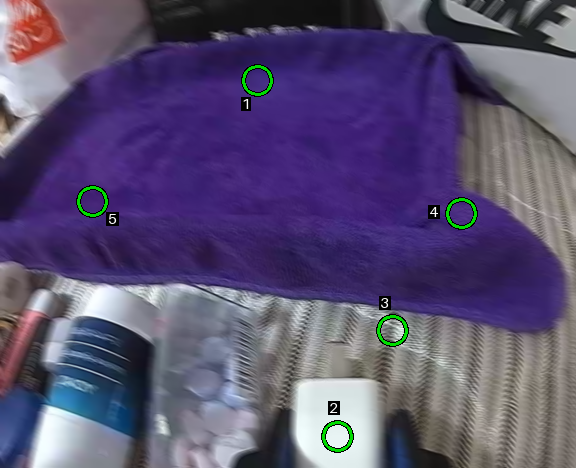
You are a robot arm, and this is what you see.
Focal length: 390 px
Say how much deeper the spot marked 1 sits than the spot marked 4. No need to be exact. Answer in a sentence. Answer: The depth offset of the spot marked 1 relative to the spot marked 4 is 17 centimetres.
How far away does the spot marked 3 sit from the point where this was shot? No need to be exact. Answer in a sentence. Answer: Looking through the camera, the spot marked 3 is about 14 centimetres away.
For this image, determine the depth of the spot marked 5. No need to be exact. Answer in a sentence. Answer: The camera is separated from the spot marked 5 by 23 centimetres.
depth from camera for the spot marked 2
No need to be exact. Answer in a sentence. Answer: In this image, the depth of the spot marked 2 is roughly 9 centimetres.
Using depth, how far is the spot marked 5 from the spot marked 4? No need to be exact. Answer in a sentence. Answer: A string stretched from the spot marked 5 to the spot marked 4 would measure 21 centimetres.
